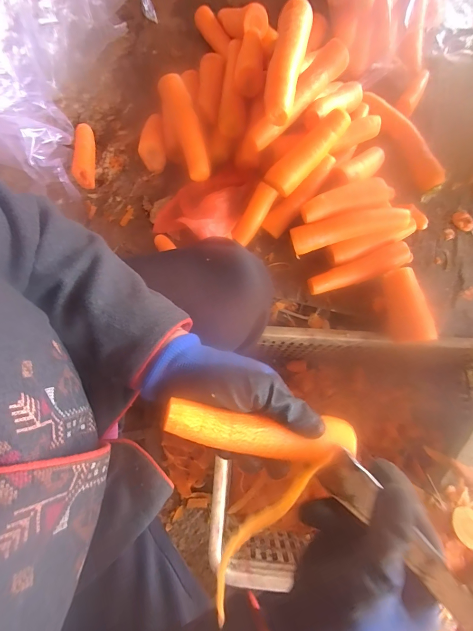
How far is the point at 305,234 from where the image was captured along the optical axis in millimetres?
469

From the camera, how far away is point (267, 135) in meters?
0.45

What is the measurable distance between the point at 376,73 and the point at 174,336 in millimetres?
625

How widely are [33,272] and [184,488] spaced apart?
60.7 centimetres

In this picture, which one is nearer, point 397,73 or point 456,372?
point 397,73

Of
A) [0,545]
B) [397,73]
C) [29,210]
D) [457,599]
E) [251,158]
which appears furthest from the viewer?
[397,73]

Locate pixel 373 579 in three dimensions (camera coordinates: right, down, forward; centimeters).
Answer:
(8.9, 17.2, 19.9)

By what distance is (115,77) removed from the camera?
2.012 ft

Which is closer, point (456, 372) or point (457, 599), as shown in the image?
point (457, 599)

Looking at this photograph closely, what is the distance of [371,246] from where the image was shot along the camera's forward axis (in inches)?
18.75

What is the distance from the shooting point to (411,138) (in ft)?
1.70

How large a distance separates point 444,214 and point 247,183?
1.116ft

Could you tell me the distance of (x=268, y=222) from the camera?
1.649 feet

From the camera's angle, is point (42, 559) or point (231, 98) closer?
point (42, 559)

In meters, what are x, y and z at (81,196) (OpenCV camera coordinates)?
(-0.276, -0.211, 0.542)

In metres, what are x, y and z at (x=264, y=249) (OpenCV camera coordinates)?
(0.047, -0.110, 0.512)

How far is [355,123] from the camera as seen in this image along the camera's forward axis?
485mm

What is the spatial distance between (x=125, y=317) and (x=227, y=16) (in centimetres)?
67.5

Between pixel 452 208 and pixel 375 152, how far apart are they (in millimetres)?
163

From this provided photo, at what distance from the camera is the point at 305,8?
0.46 m

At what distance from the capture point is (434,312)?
0.47 m

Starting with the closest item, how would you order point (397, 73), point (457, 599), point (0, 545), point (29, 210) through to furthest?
1. point (0, 545)
2. point (457, 599)
3. point (29, 210)
4. point (397, 73)

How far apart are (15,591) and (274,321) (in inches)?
16.01
